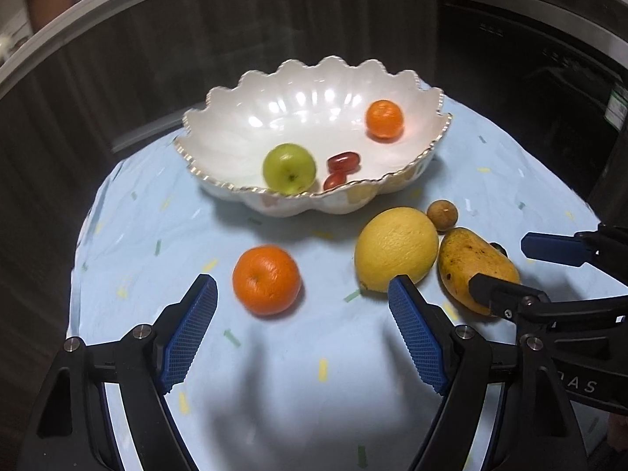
Query: Estimate the width of the small orange at (267, 281): is it above 9 cm?
Result: No
Query: In camera depth, does carrying the white scalloped bowl at (316, 107) to the small orange at (267, 281) take it farther from the lens or closer to the lens?
Result: Closer
Query: The small orange at (267, 281) doesn't move. Which direction in the frame, up or down, does the green apple have to travel to reach it?
Result: Down
Query: Is the green apple farther from or closer to the camera than the white scalloped bowl at (316, 107)? State which.
Result: Closer
Query: Against the green apple, is the light blue cloth at (318, 390) farther from or nearer to the camera? Reply farther or closer.
Result: Closer
Query: Going by the picture alone, is the light blue cloth at (318, 390) up or down from the green apple? One word.
Result: Down
